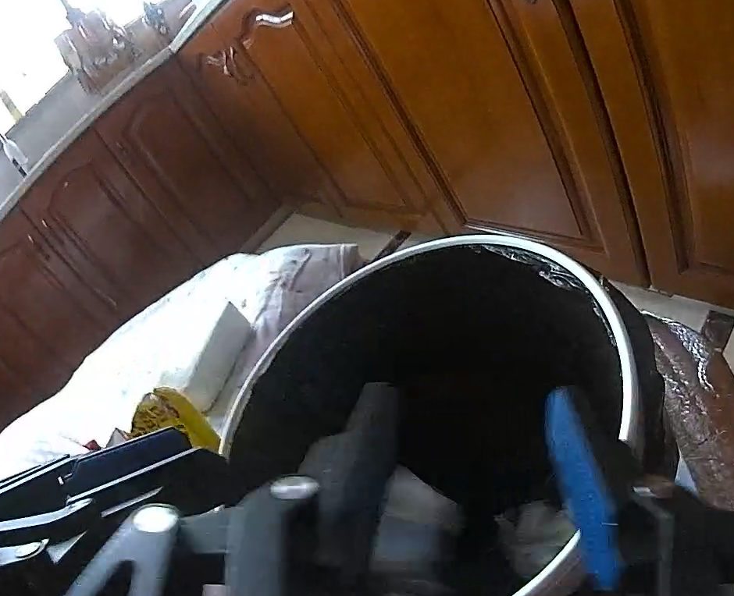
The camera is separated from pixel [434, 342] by 272 millimeters.
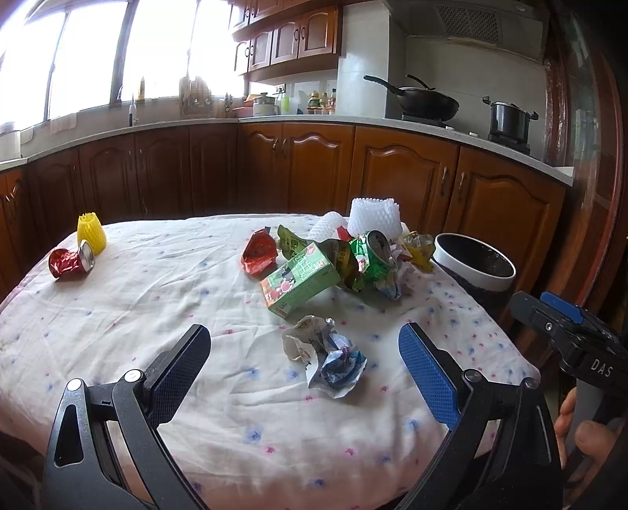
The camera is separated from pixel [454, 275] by 363 millimeters.
